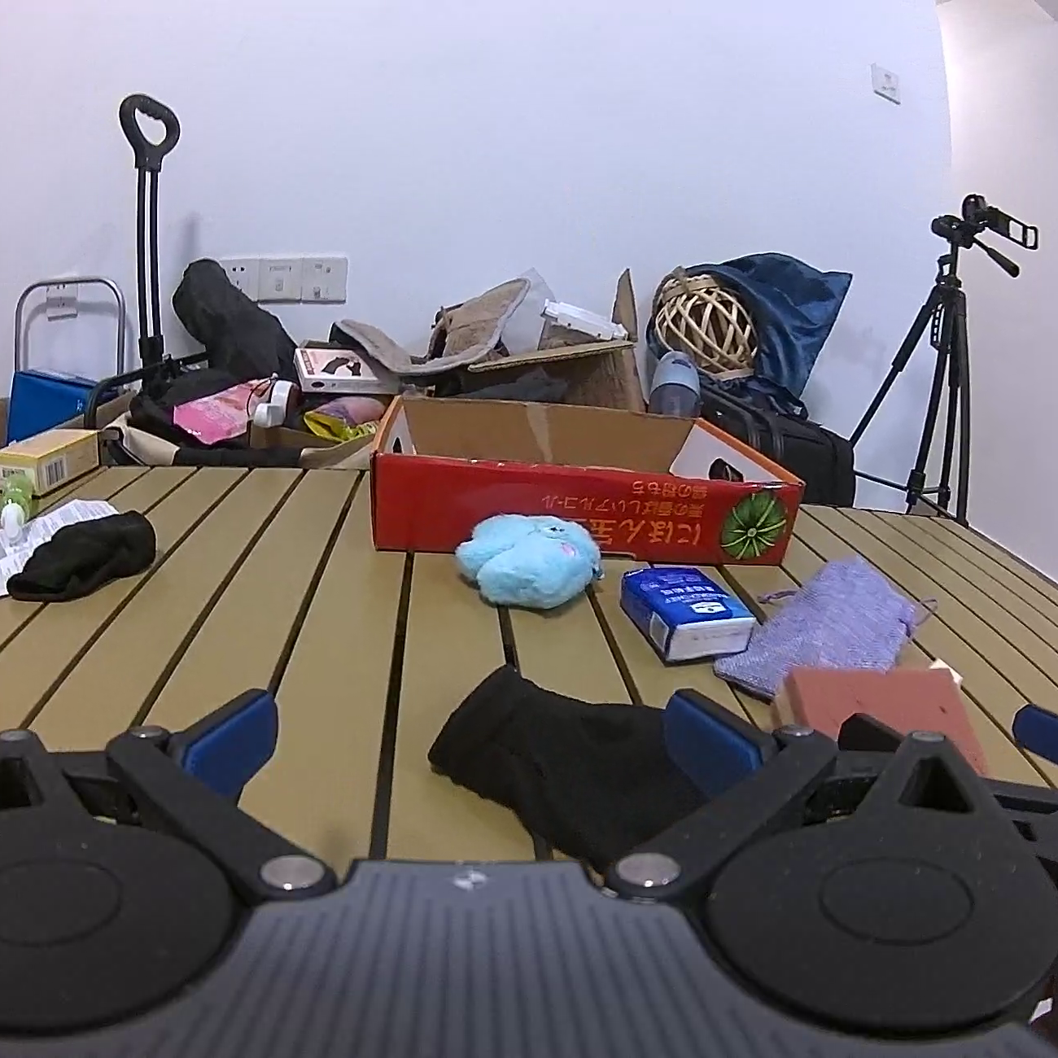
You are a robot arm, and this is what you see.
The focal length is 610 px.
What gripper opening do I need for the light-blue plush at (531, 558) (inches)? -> 3.6 in.
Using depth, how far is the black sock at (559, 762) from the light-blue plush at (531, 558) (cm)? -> 16.0 cm.
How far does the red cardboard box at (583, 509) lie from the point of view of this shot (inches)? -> 16.5 in.
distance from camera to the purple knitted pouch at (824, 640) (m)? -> 0.283 m.
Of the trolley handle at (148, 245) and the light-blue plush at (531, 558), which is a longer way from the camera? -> The trolley handle.
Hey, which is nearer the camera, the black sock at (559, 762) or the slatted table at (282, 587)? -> The black sock.
